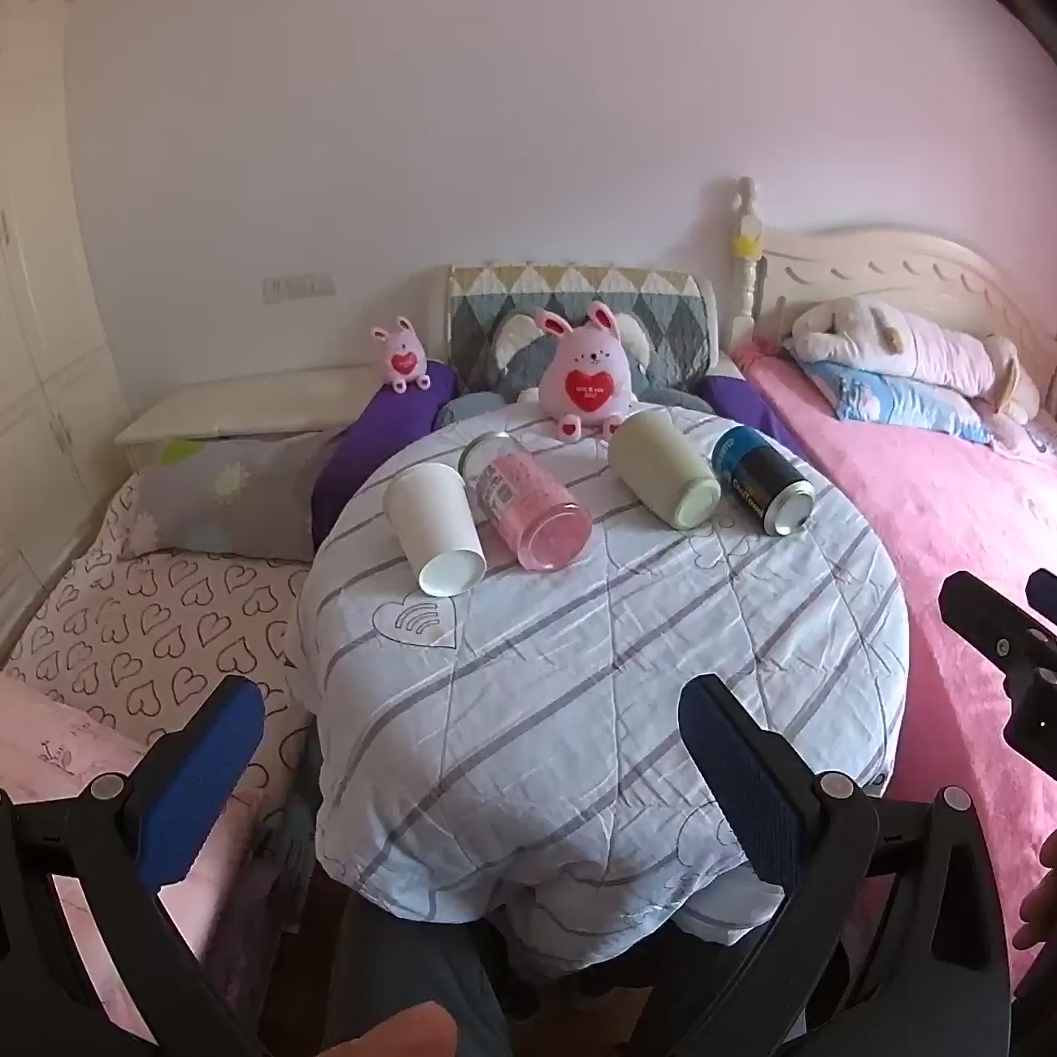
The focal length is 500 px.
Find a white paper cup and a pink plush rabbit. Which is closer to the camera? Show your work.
White paper cup: at (427, 504), depth ≈ 39.2 cm
Pink plush rabbit: at (585, 387), depth ≈ 56.2 cm
Compare the depths: 39.2 < 56.2
Closer: white paper cup
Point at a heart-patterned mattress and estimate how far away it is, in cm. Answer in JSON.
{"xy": [128, 644], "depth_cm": 92.5}
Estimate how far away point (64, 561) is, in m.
1.467
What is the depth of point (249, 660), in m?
0.892
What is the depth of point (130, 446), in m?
1.404
